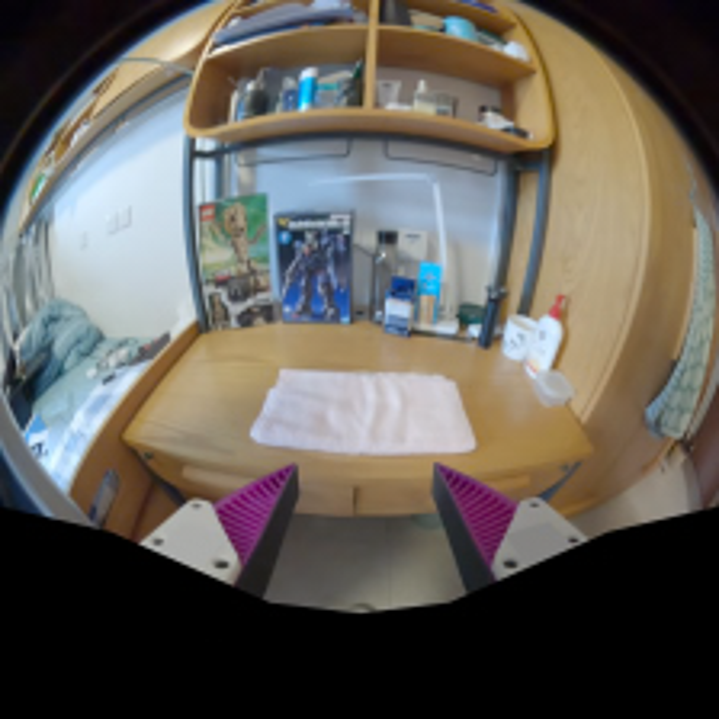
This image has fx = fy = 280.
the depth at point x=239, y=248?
25.5 in
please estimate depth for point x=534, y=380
21.8 in
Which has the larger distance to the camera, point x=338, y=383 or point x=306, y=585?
point x=306, y=585
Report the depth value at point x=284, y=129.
18.6 in
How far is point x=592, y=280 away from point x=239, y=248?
32.9 in
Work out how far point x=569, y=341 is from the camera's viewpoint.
19.5 in
